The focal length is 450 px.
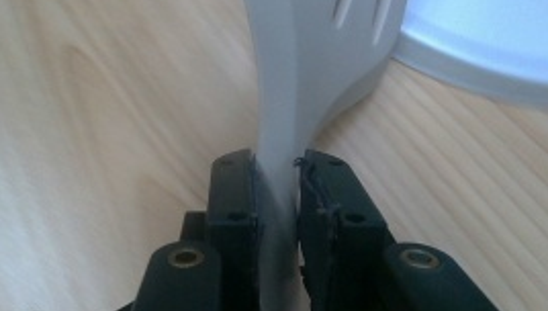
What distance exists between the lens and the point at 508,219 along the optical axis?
0.14 metres

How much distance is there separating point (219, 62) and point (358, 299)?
0.10 m

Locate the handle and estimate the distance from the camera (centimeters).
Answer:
[275,179], 9.8 centimeters

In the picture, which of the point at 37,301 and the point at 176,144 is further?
the point at 176,144

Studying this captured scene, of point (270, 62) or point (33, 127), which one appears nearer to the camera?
point (270, 62)

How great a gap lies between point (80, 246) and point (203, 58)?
0.08 m

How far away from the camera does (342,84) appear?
12.4 centimetres

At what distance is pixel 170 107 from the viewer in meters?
0.15

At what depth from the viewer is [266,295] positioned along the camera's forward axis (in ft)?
0.30

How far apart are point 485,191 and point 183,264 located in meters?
0.11

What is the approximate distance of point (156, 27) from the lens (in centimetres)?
16.1

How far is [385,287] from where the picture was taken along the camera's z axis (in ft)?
0.23

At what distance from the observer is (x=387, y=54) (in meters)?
0.15

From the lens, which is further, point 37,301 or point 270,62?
point 37,301

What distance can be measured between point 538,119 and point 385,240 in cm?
11.6

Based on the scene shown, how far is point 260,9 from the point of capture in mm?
89

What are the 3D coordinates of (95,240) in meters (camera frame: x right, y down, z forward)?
(-0.052, 0.024, 0.123)

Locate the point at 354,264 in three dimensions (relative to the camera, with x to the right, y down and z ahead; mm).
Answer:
(13, 18, 76)
